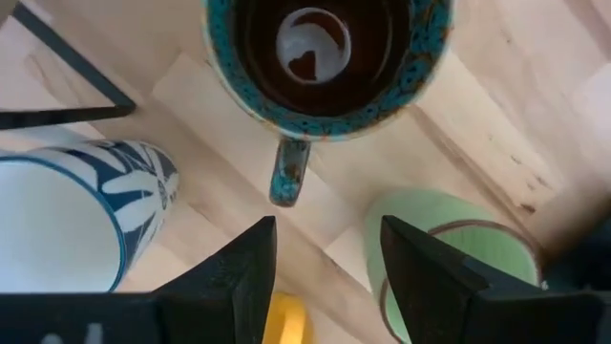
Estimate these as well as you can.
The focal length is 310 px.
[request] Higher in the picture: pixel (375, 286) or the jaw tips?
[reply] the jaw tips
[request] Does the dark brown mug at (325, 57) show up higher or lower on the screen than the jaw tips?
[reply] higher
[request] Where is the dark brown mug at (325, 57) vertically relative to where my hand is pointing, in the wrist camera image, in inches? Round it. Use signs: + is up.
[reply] 2
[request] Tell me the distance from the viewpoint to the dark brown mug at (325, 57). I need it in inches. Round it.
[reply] 9
